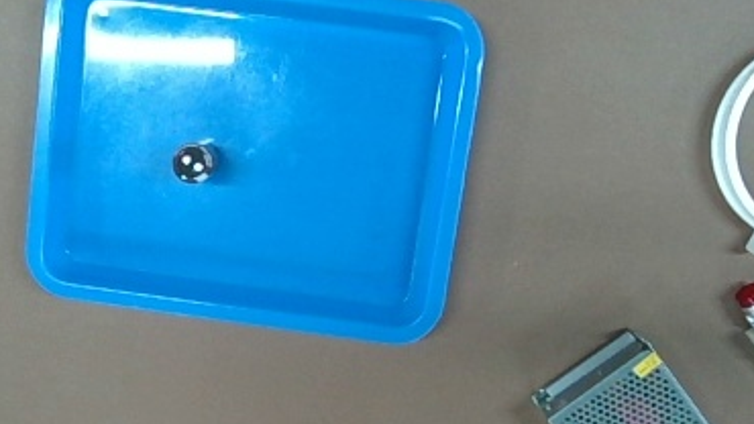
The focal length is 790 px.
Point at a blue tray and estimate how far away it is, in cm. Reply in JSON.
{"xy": [322, 100], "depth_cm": 62.9}
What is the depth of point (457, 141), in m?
0.60
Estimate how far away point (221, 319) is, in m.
0.63
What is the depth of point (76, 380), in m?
0.67
